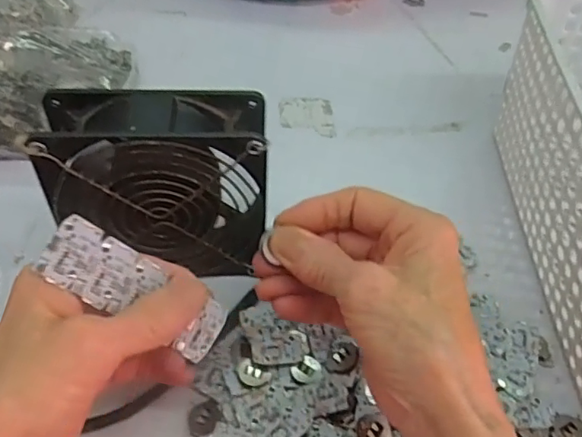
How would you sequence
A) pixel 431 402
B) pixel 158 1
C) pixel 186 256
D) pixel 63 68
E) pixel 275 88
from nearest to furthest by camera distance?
pixel 431 402
pixel 186 256
pixel 63 68
pixel 275 88
pixel 158 1

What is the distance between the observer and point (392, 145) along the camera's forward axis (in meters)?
0.457

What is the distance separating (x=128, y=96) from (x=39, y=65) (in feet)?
0.619

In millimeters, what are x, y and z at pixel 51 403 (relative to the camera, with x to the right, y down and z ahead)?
(-91, 71, 209)

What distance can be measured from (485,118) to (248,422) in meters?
0.335

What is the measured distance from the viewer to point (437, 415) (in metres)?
0.207

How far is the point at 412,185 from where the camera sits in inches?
17.13

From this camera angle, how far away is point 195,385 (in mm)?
303

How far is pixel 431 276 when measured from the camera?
22.3 cm

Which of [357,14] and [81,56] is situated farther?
[357,14]

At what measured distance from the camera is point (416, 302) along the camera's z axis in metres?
0.215

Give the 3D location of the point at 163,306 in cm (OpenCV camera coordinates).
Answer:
(-5.5, 3.8, 23.9)

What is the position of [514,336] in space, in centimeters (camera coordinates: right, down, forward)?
(13.4, 7.1, 33.0)

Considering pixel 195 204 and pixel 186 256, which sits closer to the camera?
pixel 195 204

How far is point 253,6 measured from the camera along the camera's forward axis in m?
0.585

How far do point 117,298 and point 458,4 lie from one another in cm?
53.5

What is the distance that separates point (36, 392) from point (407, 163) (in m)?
0.326

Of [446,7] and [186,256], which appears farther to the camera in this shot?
[446,7]

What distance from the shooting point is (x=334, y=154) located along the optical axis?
45.4cm

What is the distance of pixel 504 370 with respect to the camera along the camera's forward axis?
317 mm

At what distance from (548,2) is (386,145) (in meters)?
0.156

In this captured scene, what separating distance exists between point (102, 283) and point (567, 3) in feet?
1.255

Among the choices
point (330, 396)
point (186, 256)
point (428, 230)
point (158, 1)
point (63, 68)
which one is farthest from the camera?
point (158, 1)
